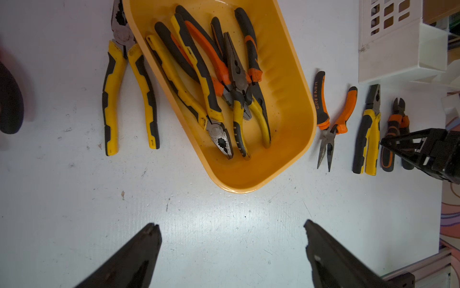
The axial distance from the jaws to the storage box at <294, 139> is 6.1 in.
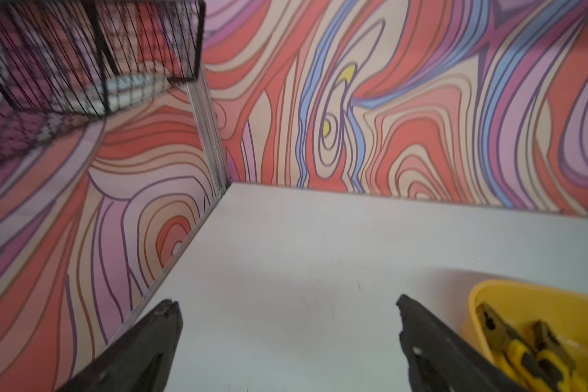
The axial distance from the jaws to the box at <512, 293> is 4.9 in.
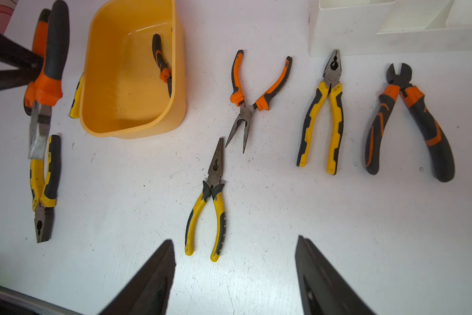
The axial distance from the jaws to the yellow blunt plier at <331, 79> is 9.8 in.
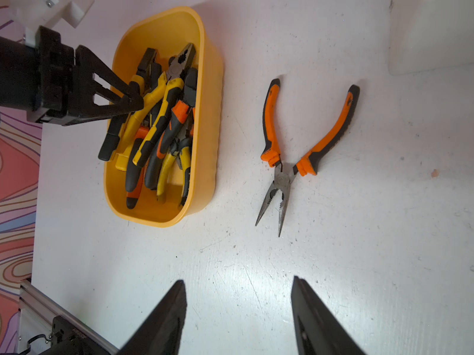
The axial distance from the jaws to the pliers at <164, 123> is 8.0 in.
